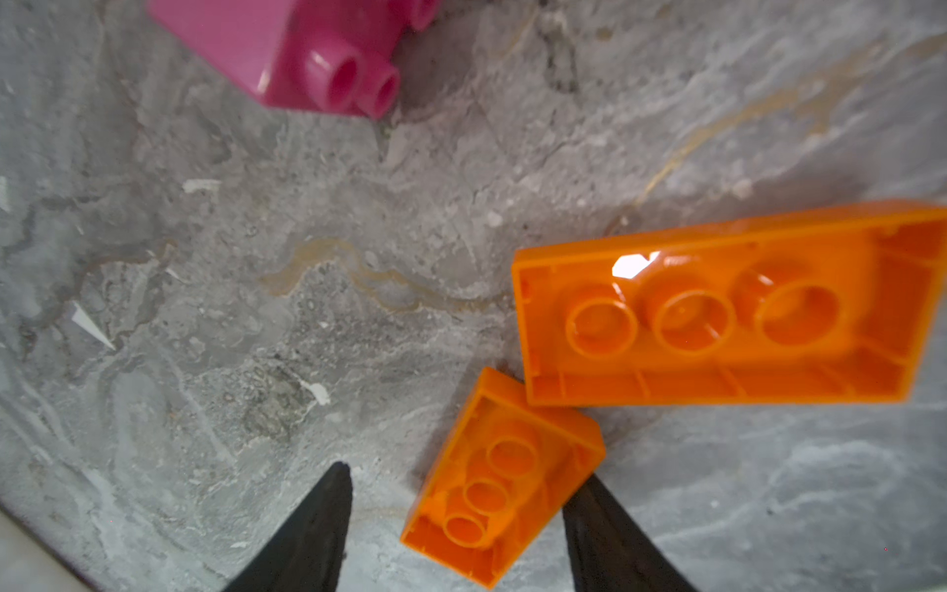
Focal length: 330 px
If a scanner moves across this frame left to right, which of the small orange lego near column 502, row 481 or the longer orange lego near column 718, row 317 gets scanned earlier?
the small orange lego
Turning the picture a quarter turn counterclockwise, is the small orange lego near column 502, row 481 then above or below the longer orange lego near column 718, row 317?
below
